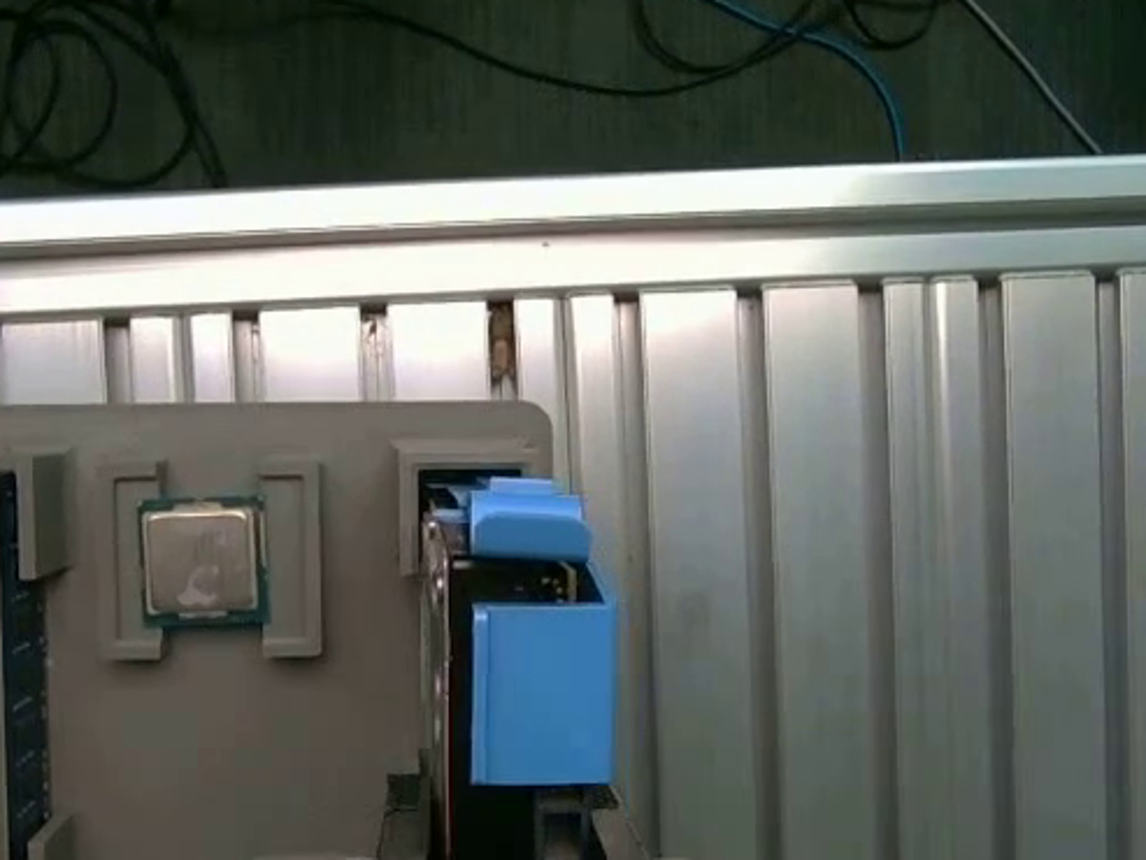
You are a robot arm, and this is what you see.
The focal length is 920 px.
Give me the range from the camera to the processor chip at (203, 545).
26.9 cm

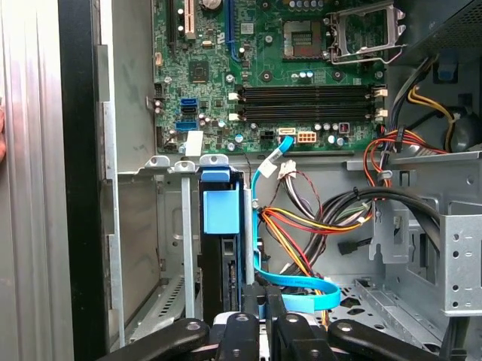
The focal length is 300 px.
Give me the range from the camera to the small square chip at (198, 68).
31.2 cm

